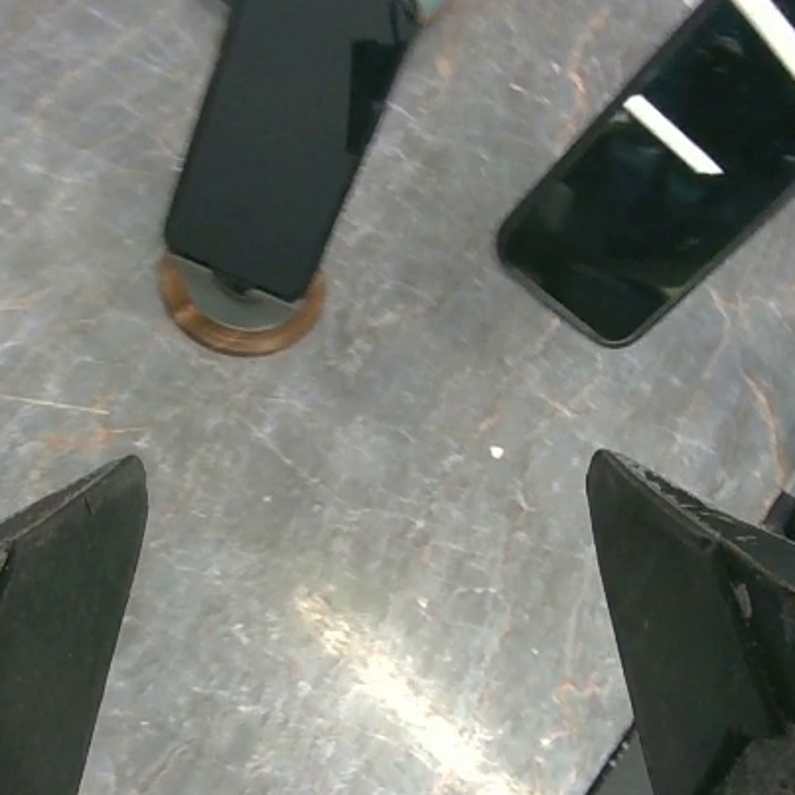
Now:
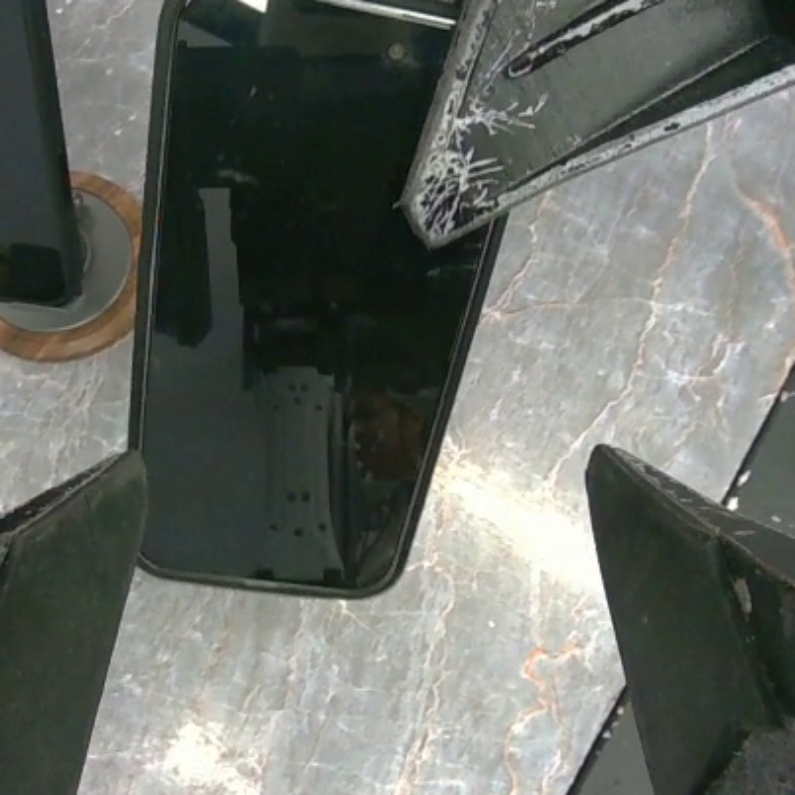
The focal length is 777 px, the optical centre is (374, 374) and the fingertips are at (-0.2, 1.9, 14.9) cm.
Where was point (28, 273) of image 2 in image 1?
[273, 262]
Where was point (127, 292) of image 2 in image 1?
[297, 315]
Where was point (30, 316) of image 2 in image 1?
[219, 311]
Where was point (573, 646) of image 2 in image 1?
[594, 684]
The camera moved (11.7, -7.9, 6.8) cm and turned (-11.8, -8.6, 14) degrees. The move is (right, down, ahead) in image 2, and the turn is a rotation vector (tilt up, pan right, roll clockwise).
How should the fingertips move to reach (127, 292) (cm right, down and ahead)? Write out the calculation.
In image 1: (297, 315)
Lens distortion: small
With the camera's turn undone = (297, 315) rotated by (11.8, 8.6, -14) degrees = (380, 158)
Parallax in x = 380 - 127 = 253 px
Pixels from centre = 380 - 374 = 6 px
Depth = (focal length × move right - pixels from centre × move ahead) / parallax = (777 × 11.7 - 6 × 6.8) / 253 = (9090.9 - 40.8) / 253 = 9050.1 / 253 = 35.8 cm
Right of the camera = (x - centre x) × depth / focal length = (127 - 374) × 35.8 / 777 = -11.4 cm
Down from the camera = (y - centre y) × depth / focal length = (292 - 374) × 35.8 / 777 = -3.8 cm
From the fingertips = (right, down, depth) - fingertips = (-11.4, -3.8, 35.8) - (-0.2, 1.9, 14.9) = (-11.2, -5.7, 20.9) cm
Would closing now pinch that exact spot? no
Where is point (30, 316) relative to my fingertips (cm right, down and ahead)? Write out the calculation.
In image 1: (219, 311)
Lens distortion: small
With the camera's turn undone = (219, 311) rotated by (11.8, 8.6, -14) degrees = (303, 176)
Parallax in x = 303 - 30 = 273 px
Pixels from centre = 303 - 374 = -71 px
Depth = (focal length × move right - pixels from centre × move ahead) / parallax = (777 × 11.7 - (-71) × 6.8) / 273 = (9090.9 - (-482.8)) / 273 = 9573.7 / 273 = 35.1 cm
Right of the camera ≈ -15.7 cm
Down from the camera ≈ -2.6 cm
From the fingertips = (right, down, depth) - fingertips = (-15.7, -2.6, 35.1) - (-0.2, 1.9, 14.9) = (-15.5, -4.5, 20.2) cm
Would closing now pinch that exact spot? no
